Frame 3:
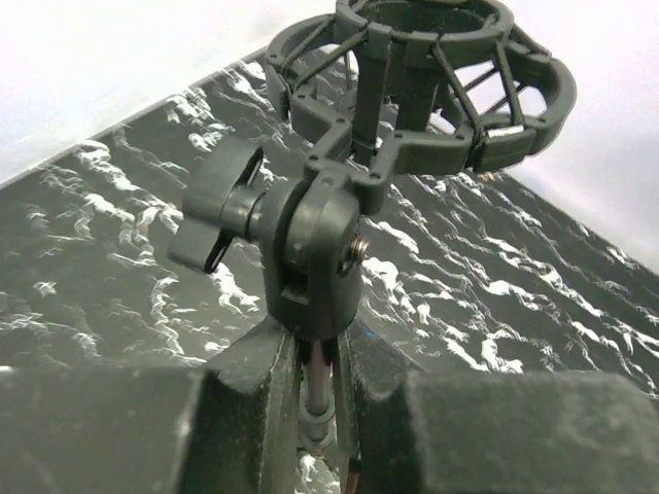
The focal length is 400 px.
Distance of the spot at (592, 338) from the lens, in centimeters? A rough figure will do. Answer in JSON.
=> {"estimate_cm": 45}
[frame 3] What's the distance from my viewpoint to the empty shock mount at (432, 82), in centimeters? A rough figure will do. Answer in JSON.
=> {"estimate_cm": 12}
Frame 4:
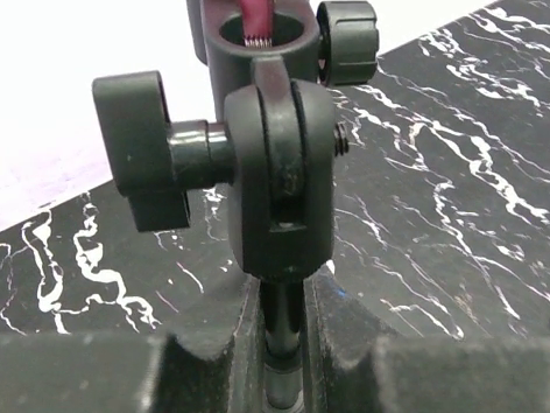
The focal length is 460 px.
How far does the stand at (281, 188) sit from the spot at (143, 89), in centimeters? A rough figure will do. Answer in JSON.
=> {"estimate_cm": 3}
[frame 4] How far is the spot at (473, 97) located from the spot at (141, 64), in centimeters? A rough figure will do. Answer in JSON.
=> {"estimate_cm": 35}
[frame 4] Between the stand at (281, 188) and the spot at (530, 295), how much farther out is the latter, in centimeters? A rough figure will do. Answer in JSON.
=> {"estimate_cm": 27}
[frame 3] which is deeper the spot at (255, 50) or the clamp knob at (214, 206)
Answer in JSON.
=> {"estimate": "spot at (255, 50)"}
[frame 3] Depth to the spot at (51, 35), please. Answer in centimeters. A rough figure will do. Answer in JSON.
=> {"estimate_cm": 37}
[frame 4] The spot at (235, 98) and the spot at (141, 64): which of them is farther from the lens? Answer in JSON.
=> {"estimate": "spot at (141, 64)"}
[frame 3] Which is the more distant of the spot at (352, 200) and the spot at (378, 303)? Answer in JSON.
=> {"estimate": "spot at (378, 303)"}
